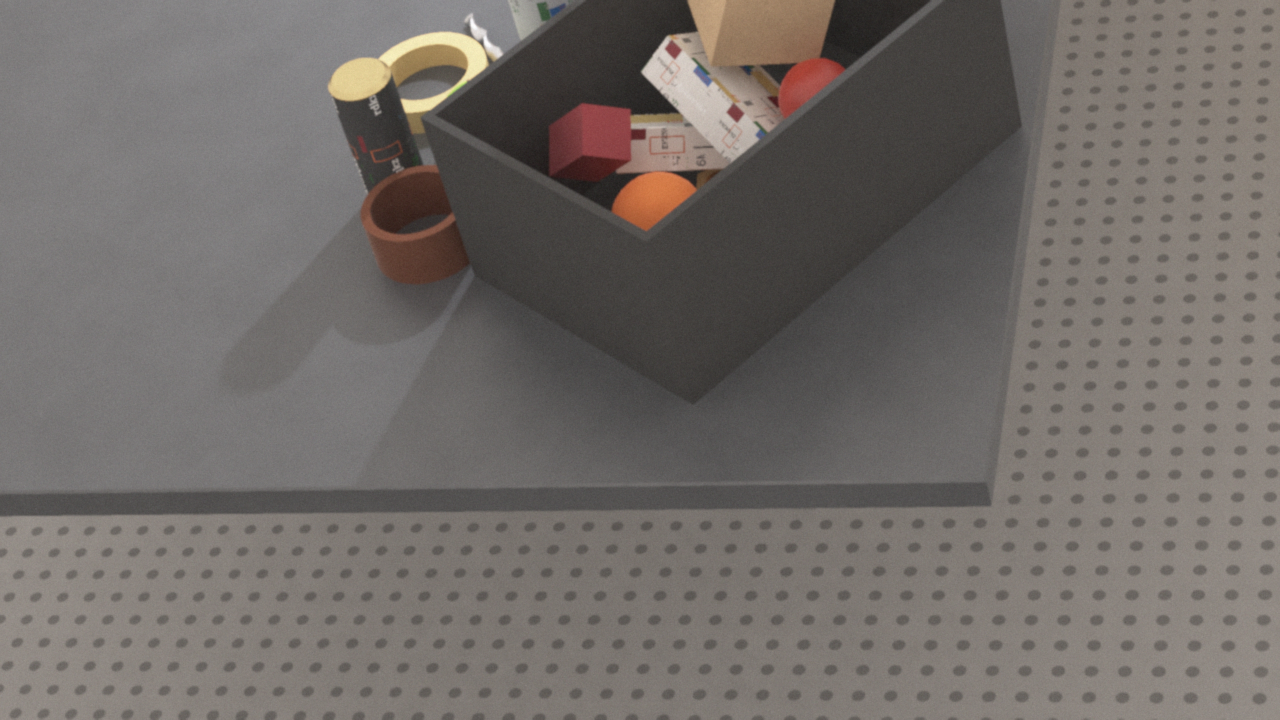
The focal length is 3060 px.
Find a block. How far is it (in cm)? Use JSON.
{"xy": [590, 142], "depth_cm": 239.2}
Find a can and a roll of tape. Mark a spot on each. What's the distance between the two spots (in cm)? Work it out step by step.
Can: pixel (373, 120), depth ≈ 249.6 cm
Roll of tape: pixel (404, 208), depth ≈ 254.9 cm
Offset across the image ≈ 7.2 cm
Depth offset = 254.9 - 249.6 = 5.3 cm
Total distance = sqrt(offset across the image^2 + depth offset^2) = sqrt(7.2^2 + 5.3^2) = 8.9 cm
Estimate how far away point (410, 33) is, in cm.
275.1
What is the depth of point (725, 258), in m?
2.288
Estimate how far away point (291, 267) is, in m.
2.552
